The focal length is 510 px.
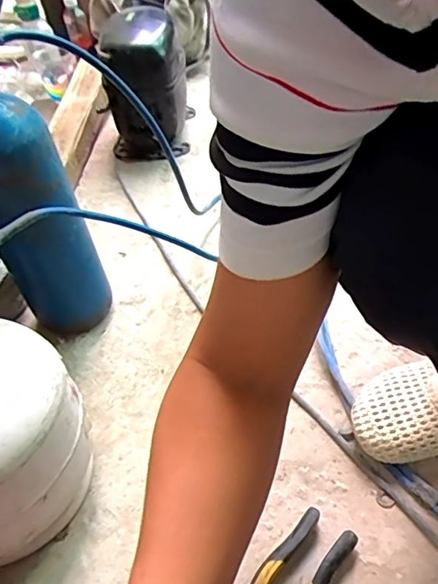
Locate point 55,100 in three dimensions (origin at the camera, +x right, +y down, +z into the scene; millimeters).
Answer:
(-327, -379, 1119)

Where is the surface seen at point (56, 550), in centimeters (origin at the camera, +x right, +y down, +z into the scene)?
(-15.5, 24.6, 46.7)

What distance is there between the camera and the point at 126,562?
0.453 m

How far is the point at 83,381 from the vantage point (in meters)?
0.624

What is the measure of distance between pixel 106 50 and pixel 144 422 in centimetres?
63.4

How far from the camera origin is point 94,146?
1.049 m

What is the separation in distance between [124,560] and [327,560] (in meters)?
0.188

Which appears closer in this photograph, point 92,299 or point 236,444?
point 236,444

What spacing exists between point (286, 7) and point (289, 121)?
0.125ft

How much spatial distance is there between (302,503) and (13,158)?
0.439m

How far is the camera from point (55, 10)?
4.408 ft

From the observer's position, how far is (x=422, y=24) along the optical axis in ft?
0.536

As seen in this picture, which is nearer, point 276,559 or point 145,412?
point 276,559

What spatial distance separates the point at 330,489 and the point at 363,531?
5.2 centimetres

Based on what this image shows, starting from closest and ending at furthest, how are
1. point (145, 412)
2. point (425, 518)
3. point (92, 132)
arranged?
1. point (425, 518)
2. point (145, 412)
3. point (92, 132)

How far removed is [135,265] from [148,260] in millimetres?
22

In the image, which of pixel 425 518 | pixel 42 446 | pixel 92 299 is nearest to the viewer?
pixel 42 446

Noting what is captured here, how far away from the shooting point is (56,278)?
0.625m

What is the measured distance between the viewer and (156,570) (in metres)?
0.272

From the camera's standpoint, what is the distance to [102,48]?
2.945 feet

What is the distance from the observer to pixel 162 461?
1.009 ft

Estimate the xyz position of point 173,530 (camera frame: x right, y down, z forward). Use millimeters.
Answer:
(-26, 139, 283)
